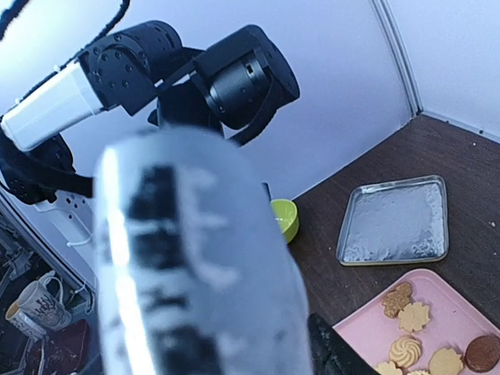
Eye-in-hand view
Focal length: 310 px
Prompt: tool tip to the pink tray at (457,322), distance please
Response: 36 cm

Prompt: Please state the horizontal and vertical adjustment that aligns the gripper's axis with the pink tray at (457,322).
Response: right: 29 cm, down: 19 cm

